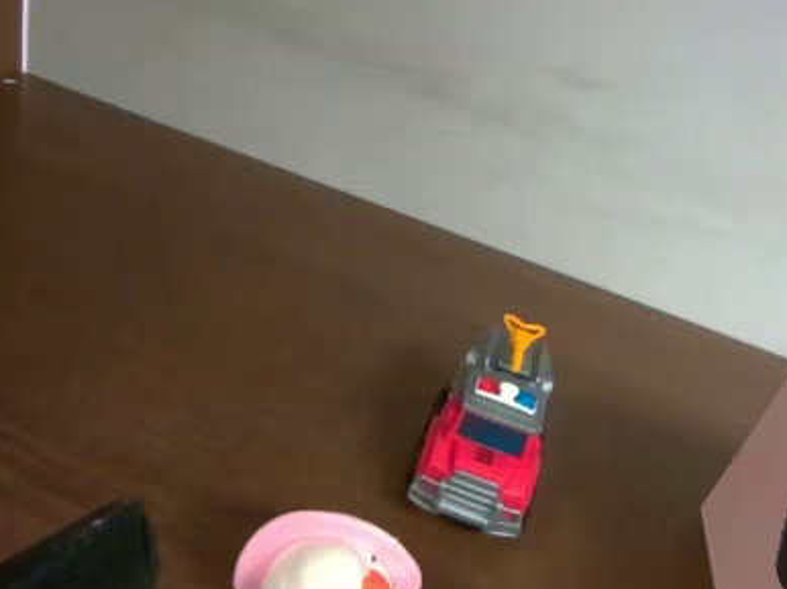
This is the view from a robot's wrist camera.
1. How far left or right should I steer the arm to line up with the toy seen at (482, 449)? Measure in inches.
Right: 0.2 inches.
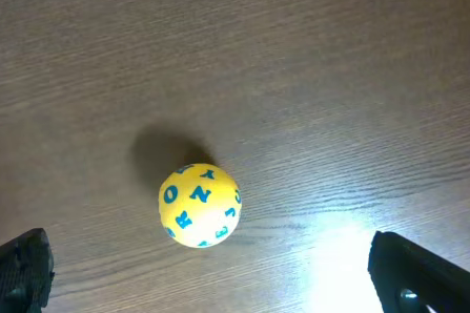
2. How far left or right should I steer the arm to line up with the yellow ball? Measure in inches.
Left: 0.4 inches.
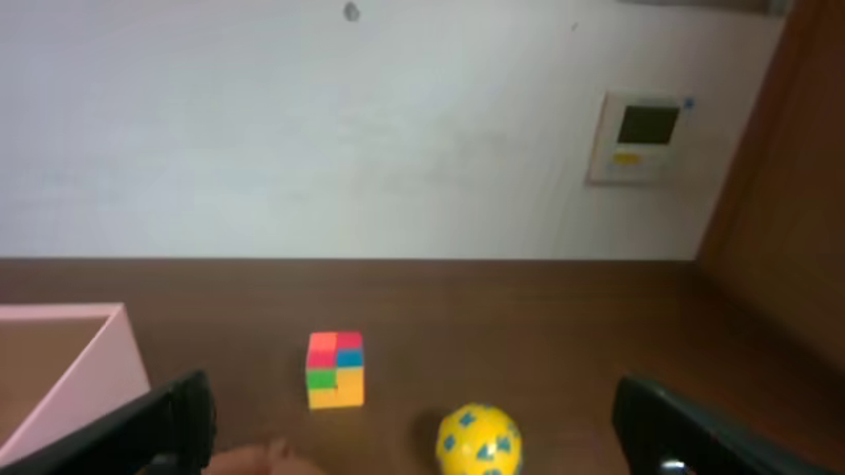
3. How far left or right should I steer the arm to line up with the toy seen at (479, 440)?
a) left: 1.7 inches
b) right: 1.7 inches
b
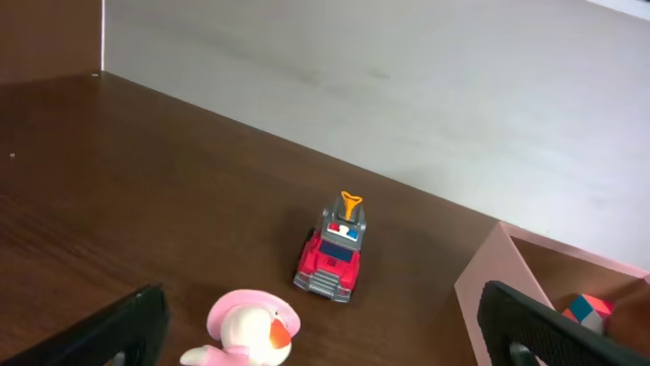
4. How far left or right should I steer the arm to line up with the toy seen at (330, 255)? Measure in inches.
Right: 0.2 inches.
